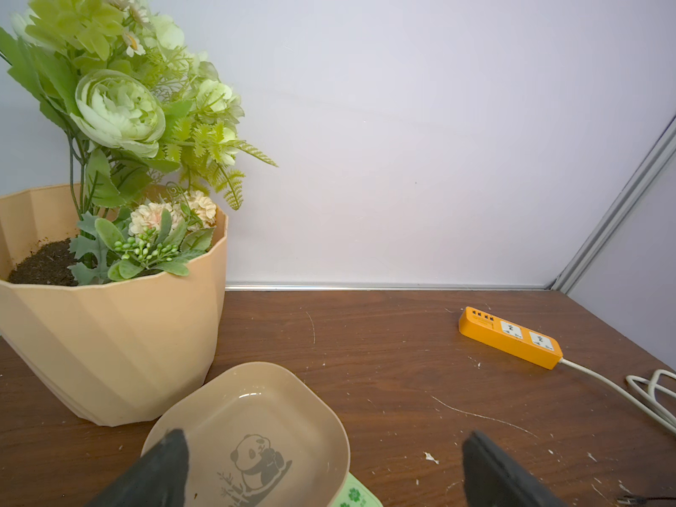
For the next grasp on the beige panda-print tray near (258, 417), shift left or shift right? Format: JSON
Answer:
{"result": "left"}
Project the fingertip-to-beige panda-print tray vector onto the approach axis: how long is it (cm)? Format: JSON
Answer:
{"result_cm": 13}
